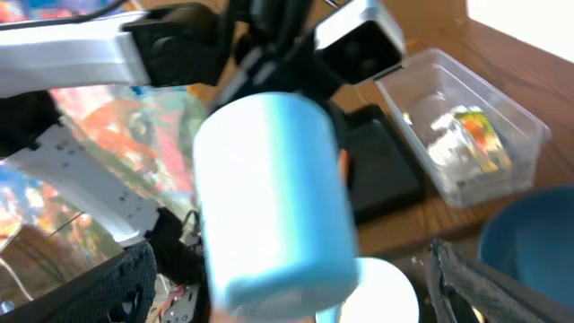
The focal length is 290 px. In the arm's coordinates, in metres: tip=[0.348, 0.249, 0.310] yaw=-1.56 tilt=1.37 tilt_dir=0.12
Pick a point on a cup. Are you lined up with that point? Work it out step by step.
Cup: at (279, 206)
Where the gripper would land if lowered straight down: (293, 277)
Gap right in the image ≈ 0.001 m
Gap up in the image ≈ 0.022 m
Image right, in the arm's axes = (cos(yaw), sin(yaw)) = (cos(-1.56), sin(-1.56)) = (0.011, -1.000)
Image up, in the arm's axes = (-sin(yaw), cos(yaw)) = (1.000, 0.011)
Move = gap right × image right + gap up × image up = 0.001 × (0.011, -1.000) + 0.022 × (1.000, 0.011) = (0.022, -0.001) m
Goal = tip + move = (0.348, 0.249) + (0.022, -0.001) = (0.370, 0.248) m
Distance to move = √(0.022² + (-0.001)²) = 0.022 m
Lined up (within 0.02 m)? 0.022 ≥ 0.02, so no
